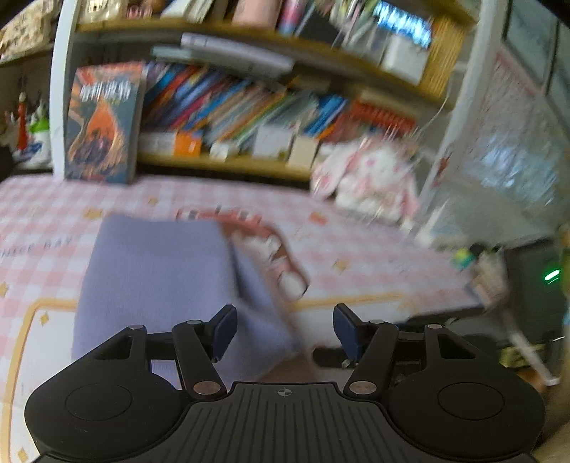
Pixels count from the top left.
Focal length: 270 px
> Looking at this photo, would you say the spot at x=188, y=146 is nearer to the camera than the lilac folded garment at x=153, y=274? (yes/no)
no
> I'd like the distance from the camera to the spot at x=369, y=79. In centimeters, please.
~54.1 cm
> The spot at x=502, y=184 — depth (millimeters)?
~1145 mm
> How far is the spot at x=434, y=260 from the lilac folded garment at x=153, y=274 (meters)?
~0.505 m
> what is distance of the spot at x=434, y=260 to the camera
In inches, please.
~19.3 in
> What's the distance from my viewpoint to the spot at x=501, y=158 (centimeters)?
~102.9 cm
